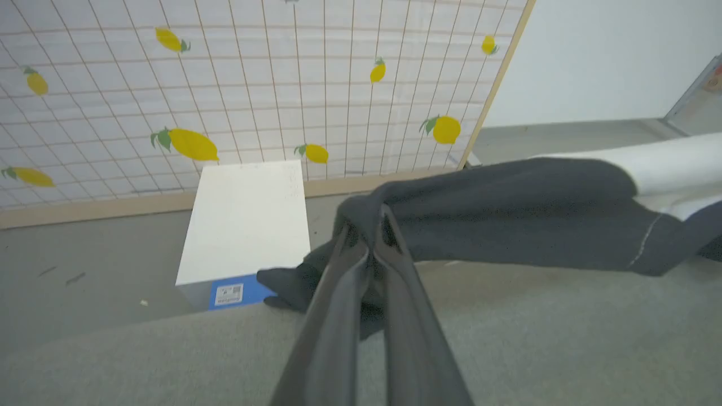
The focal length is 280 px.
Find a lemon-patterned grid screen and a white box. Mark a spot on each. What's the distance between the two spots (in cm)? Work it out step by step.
Lemon-patterned grid screen: pixel (225, 84), depth ≈ 51.4 cm
White box: pixel (245, 220), depth ≈ 54.7 cm
Offset in the image plane ≈ 25.6 cm
Depth offset = 54.7 − 51.4 = 3.3 cm
Total distance = √(offset in the image plane² + depth offset²) = √(25.6² + 3.3²) = 25.8 cm
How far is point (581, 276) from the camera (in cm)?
26.7
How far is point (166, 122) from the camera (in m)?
0.538
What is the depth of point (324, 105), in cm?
59.0
